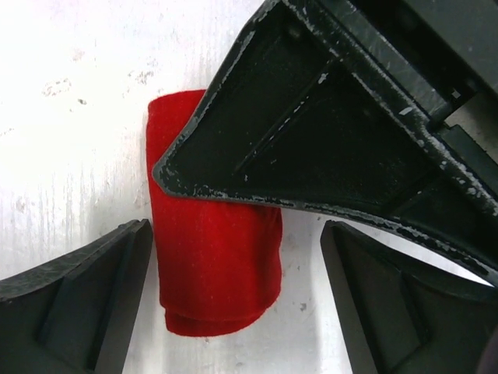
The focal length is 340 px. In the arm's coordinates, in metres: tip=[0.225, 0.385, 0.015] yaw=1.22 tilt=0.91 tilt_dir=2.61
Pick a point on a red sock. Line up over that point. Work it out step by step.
Red sock: at (218, 238)
Where the gripper would land: (234, 228)
Error right in the image: about -0.010 m
Error up in the image: about -0.001 m
Image right, in the arm's axes = (cos(yaw), sin(yaw)) = (cos(1.22), sin(1.22)) = (0.344, 0.939)
Image up, in the arm's axes = (-sin(yaw), cos(yaw)) = (-0.939, 0.344)
Move = error right * image right + error up * image up = -0.010 * (0.344, 0.939) + (-0.001) * (-0.939, 0.344) = (-0.003, -0.010) m
Target = tip + move = (0.225, 0.385) + (-0.003, -0.010) = (0.222, 0.375) m
Distance to move = sqrt((-0.003)^2 + (-0.010)^2) = 0.010 m
Lined up before the move (within 0.02 m)? 0.010 < 0.02, so yes
